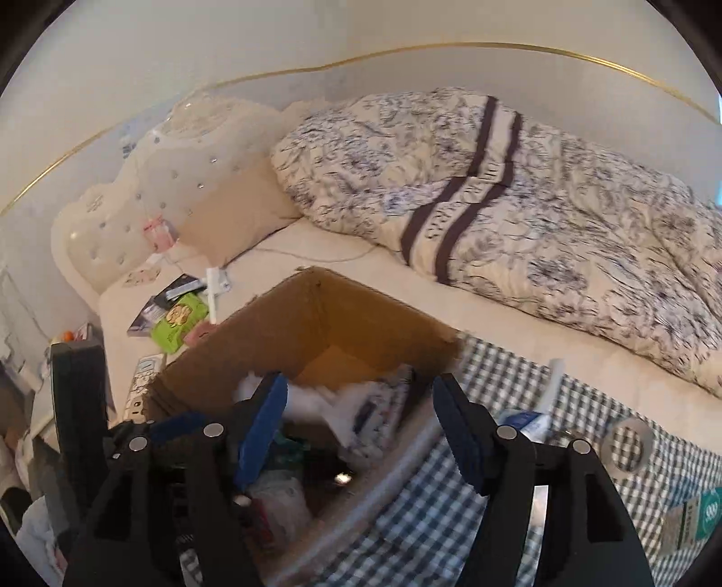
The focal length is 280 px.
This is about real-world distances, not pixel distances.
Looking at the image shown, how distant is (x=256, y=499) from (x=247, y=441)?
0.708ft

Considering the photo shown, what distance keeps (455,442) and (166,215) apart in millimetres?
1190

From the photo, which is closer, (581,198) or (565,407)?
(565,407)

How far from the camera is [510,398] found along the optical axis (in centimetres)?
31.7

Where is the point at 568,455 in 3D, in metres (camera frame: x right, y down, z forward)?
(0.063, 0.046, 0.057)

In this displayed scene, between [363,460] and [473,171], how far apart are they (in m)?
0.686

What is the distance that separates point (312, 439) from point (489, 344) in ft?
0.938

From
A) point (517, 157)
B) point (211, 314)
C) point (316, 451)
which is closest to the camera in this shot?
point (316, 451)

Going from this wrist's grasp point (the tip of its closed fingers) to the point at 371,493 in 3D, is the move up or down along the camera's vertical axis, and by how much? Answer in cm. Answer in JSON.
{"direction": "down", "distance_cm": 10.1}

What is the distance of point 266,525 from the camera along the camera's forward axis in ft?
0.615

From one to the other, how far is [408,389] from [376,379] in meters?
0.109

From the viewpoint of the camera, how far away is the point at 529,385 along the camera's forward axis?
0.323 metres

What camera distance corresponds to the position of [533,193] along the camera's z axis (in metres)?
0.587

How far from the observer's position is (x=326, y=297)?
0.364m

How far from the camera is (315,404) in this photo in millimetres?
300

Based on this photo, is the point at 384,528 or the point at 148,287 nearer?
the point at 384,528

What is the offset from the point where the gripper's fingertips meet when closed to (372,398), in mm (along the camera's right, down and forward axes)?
(11, 67, 161)

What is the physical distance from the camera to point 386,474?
17.5cm

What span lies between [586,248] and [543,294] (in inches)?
6.87

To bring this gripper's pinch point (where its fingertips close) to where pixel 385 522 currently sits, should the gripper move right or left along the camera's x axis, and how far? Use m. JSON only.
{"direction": "right", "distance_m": 0.024}

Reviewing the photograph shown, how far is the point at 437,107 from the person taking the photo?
2.116 ft

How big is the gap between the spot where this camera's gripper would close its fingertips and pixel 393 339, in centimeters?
18.3

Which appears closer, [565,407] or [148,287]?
[565,407]

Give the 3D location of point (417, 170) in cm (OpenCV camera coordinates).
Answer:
(15.6, -36.5, 69.5)

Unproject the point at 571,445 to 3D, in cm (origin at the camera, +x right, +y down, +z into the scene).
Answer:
(6.6, 4.4, 6.0)

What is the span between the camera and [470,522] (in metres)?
0.212

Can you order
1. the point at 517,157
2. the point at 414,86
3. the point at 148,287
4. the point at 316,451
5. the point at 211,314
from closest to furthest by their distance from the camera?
the point at 316,451 → the point at 211,314 → the point at 517,157 → the point at 148,287 → the point at 414,86
